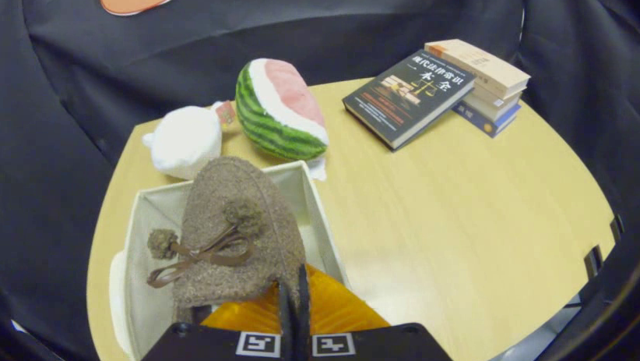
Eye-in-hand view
Compute the norm of the vector from the surface at (325, 327) to the surface at (412, 176).
1: 39.1 cm
2: 63.1 cm
Answer:
1
Give an estimate of the distance between the surface at (500, 86) and the surface at (464, 37).
1: 27.2 cm
2: 46.5 cm
Answer:
2
The surface at (498, 243) to the surface at (185, 122), how far?
1: 21.7 cm
2: 35.6 cm
3: 58.2 cm
Answer:
3
Looking at this photo, what's the depth of the surface at (500, 86)?
1: 42.0 cm
2: 9.3 cm
3: 19.7 cm
4: 89.5 cm
Answer:
1
Determine whether the surface at (412, 176) is positioned at a distance of less than 30 cm from the camera.
1: Yes
2: No
Answer:
2
whats closer to the camera the surface at (498, 243) or the surface at (341, 1)
1: the surface at (341, 1)
2: the surface at (498, 243)
Answer:
2
